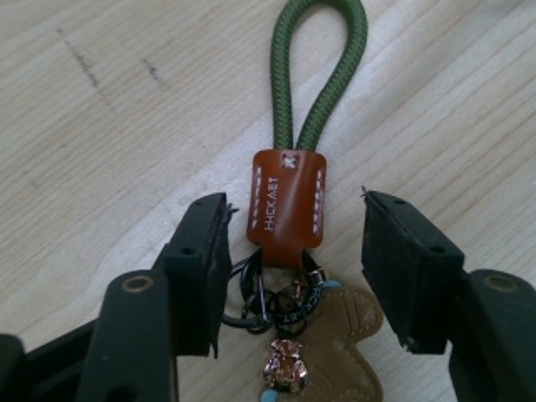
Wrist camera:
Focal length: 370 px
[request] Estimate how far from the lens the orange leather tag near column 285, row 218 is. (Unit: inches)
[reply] 4.7 in
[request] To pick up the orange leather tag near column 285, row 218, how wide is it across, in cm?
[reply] 2.4 cm
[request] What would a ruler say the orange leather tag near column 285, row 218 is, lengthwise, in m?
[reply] 0.039 m
